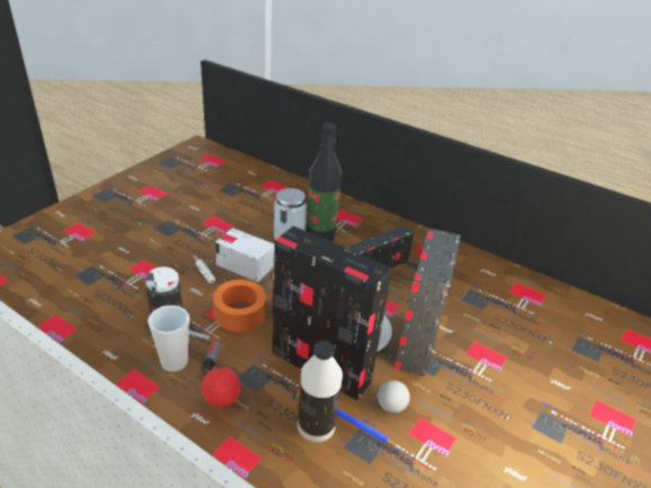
Operator: Is the jar seen at (289, 211) nearer the camera than point (301, 353) is? Yes or no?
Robot: No.
Operator: Give the depth of the battery seen at (211, 358) relative to the camera. (in inches)
Robot: 43.5
Operator: Find out if point (230, 377) is farther than 90 in from the camera
Yes or no?
Robot: No.
Operator: Where along the depth axis is the cup seen at (171, 341), counting from the camera (inches)?
Robot: 40.9
Operator: Assess if point (276, 428) is at a larger distance from the camera than point (237, 242). Yes or no?
Robot: No.
Operator: Tell me the distance from the viewpoint to point (508, 330). (in inches)
Robot: 49.8
Operator: Is point (388, 232) or point (459, 411) the nearer one?
Robot: point (459, 411)
Operator: Tell me the distance between the cup seen at (171, 341) and the battery seen at (211, 358). (in inches)
Robot: 3.9
